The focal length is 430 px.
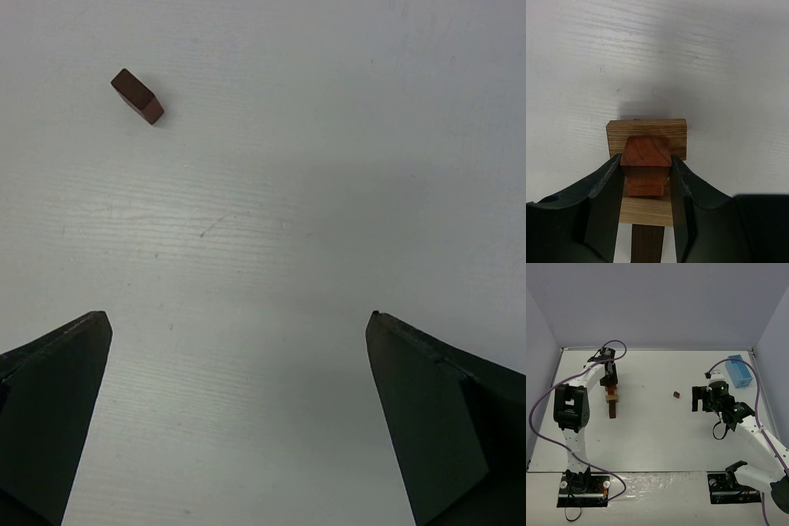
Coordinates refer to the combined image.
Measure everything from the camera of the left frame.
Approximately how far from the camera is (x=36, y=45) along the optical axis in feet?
1.007

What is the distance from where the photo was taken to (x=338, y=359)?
0.300 metres

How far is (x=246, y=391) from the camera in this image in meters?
0.299

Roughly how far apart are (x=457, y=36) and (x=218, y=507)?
0.368m

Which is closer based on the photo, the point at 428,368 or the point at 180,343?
the point at 428,368

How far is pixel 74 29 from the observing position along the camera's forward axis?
12.11 inches

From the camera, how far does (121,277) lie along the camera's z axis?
302 mm

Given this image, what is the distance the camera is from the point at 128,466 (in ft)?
0.975

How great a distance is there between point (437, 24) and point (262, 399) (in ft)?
0.949

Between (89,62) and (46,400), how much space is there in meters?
0.285

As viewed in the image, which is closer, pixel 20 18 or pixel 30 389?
pixel 30 389

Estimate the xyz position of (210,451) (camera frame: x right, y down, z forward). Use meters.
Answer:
(-0.037, 0.131, 0.298)

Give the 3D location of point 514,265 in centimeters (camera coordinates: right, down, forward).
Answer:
(17.0, 0.2, 30.2)

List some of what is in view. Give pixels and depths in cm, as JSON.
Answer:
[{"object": "small loose block", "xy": [137, 95], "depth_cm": 27.6}]

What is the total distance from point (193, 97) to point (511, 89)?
0.728 ft

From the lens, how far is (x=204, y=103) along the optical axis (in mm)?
306

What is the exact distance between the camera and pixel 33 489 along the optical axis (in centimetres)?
9.3
